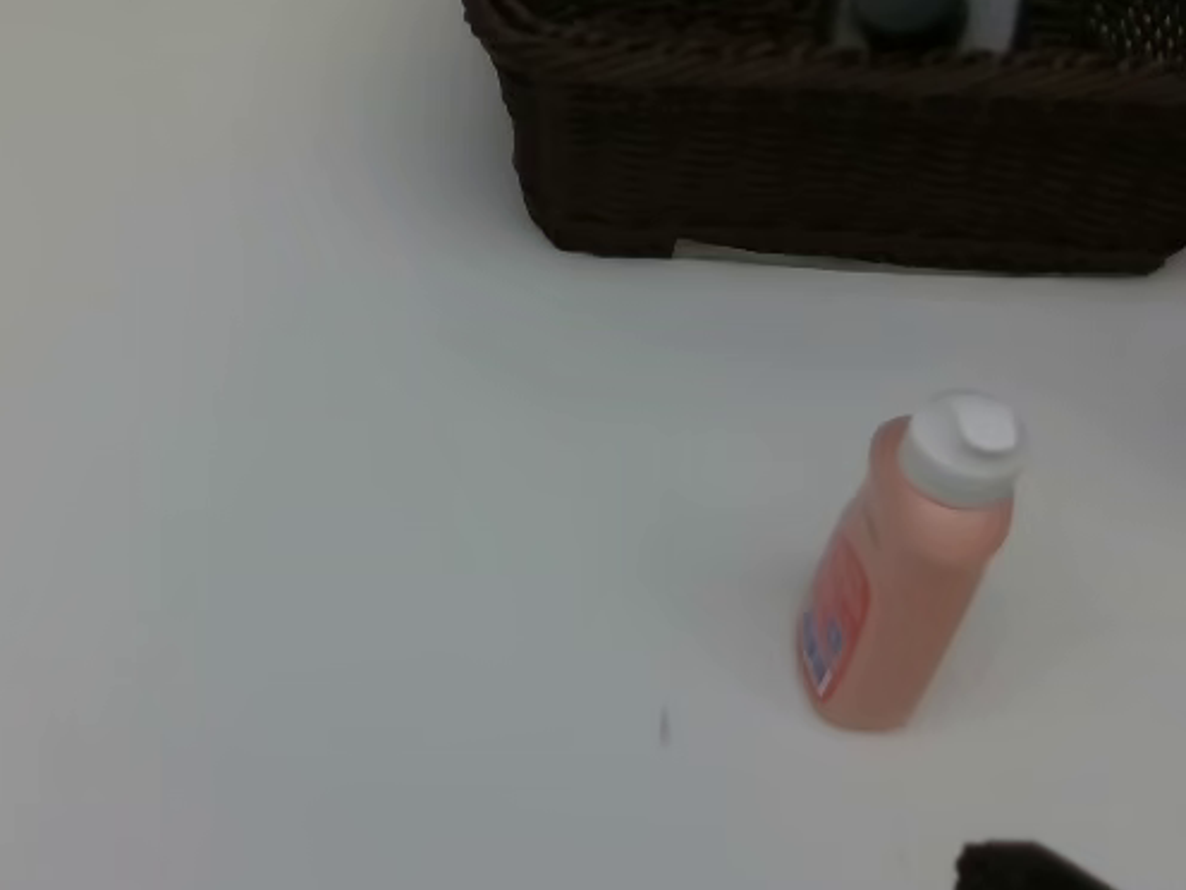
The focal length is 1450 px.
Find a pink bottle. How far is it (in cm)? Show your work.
Location: (905, 580)
Edges: (835, 527), (977, 591)
Span in pixels = sqrt((977 - 835)^2 + (591 - 527)^2) = 156 px
True span: about 3.9 cm
Depth = focal length * true span / span in pixels = 1450 * 3.9 / 156 = 36.2 cm
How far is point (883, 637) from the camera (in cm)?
37.1
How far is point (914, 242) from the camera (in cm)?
51.3
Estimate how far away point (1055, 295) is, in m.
0.524
